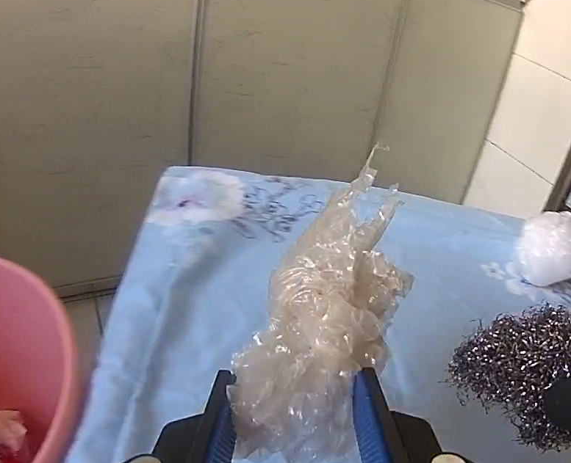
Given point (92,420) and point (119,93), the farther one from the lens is point (119,93).
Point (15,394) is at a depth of 32.6 centimetres.
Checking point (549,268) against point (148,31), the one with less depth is point (549,268).
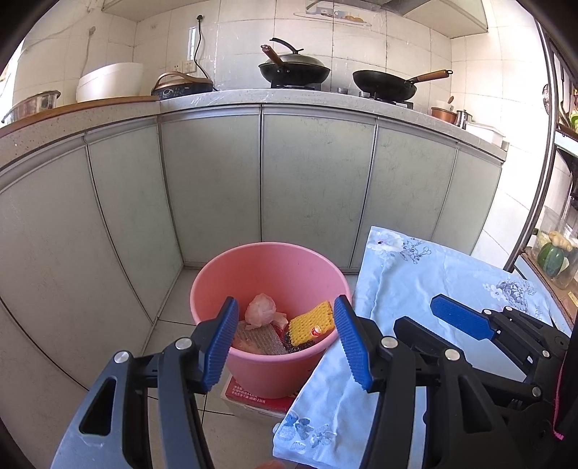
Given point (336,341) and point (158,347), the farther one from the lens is point (158,347).
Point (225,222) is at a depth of 86.7 centimetres.
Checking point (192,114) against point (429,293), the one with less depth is point (429,293).
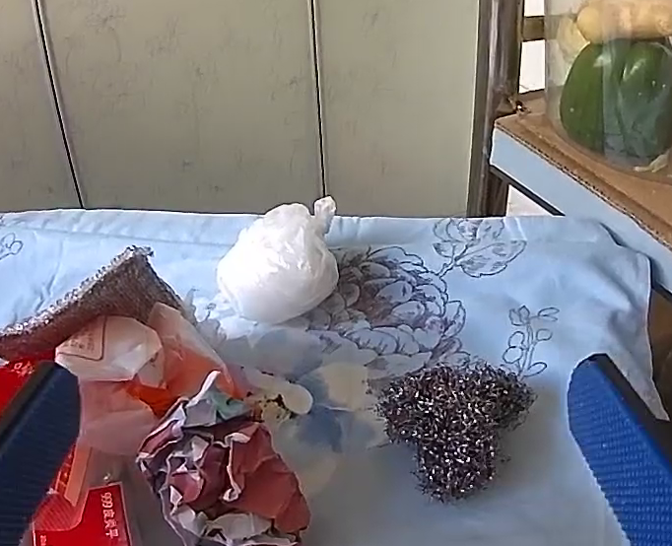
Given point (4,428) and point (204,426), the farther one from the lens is point (204,426).
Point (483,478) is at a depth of 23.3 centimetres.
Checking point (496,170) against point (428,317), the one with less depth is point (428,317).
